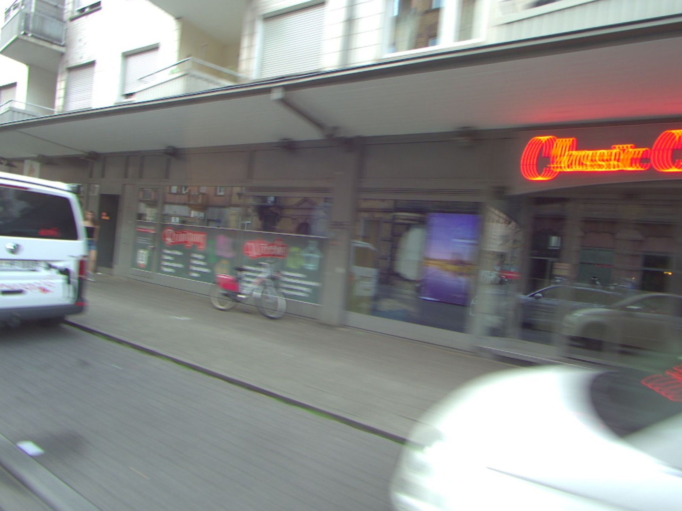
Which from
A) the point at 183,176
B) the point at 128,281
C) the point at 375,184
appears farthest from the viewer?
the point at 128,281

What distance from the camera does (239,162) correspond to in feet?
30.9

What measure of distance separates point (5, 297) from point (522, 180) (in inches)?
268

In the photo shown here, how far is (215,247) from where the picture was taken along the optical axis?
9.67 metres

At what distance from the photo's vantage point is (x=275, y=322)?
7.73m

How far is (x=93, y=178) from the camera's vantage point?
12693mm

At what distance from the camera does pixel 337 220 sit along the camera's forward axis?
25.5ft

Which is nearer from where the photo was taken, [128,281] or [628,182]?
[628,182]

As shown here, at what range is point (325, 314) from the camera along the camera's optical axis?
7791 mm

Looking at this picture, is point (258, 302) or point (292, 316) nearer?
point (258, 302)

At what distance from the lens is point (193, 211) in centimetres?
1330

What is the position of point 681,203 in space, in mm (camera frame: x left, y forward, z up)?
(-4596, 5581, 671)

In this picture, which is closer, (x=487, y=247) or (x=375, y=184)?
(x=487, y=247)

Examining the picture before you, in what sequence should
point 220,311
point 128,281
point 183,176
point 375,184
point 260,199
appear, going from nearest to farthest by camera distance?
1. point 375,184
2. point 220,311
3. point 260,199
4. point 183,176
5. point 128,281

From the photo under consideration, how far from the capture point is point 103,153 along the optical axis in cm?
1238

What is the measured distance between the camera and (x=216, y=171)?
32.4ft

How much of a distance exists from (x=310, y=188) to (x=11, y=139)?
10024mm

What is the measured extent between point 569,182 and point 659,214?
17.2 feet

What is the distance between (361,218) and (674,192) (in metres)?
4.67

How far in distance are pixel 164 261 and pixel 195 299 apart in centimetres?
191

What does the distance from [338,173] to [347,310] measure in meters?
2.45

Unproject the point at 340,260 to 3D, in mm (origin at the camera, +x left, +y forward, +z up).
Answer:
(8, 7702, -99)

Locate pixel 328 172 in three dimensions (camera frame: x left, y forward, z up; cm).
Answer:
(24, 812, 154)
